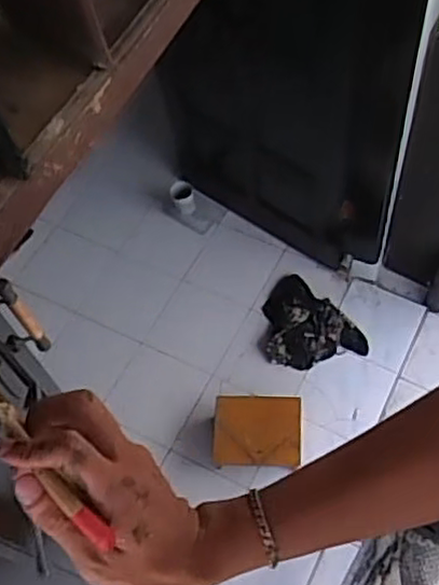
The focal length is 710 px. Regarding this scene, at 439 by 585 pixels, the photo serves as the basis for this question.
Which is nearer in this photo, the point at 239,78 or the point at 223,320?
the point at 239,78

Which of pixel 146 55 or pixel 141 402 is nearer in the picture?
pixel 146 55

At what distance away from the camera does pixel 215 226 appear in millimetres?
2741

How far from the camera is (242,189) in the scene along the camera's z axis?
2430 mm

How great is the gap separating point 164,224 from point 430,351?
3.609ft

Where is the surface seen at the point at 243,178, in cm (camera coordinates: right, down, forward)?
(8.2, -38.3, 237.3)

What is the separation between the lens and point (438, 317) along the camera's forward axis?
2391 millimetres

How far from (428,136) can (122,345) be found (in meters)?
1.267

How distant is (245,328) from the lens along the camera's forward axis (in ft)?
8.218

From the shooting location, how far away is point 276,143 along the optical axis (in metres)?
2.212

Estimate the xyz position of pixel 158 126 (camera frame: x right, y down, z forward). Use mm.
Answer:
(-188, -517, 2226)

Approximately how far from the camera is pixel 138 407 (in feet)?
7.909

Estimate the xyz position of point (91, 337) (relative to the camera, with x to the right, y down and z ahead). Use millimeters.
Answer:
(-438, 155, 2511)

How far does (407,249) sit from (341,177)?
1.068 feet

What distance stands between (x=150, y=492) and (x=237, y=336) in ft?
6.650

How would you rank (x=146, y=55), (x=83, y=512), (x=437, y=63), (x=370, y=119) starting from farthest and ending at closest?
(x=370, y=119), (x=437, y=63), (x=146, y=55), (x=83, y=512)

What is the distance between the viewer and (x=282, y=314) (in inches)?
97.33

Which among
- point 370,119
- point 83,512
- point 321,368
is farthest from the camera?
point 321,368

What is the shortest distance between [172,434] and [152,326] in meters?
0.404

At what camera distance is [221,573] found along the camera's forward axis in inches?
17.08

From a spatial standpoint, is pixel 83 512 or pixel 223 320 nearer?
pixel 83 512

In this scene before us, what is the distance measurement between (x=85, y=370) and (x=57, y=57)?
2033mm

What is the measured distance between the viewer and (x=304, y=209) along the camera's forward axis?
93.89 inches
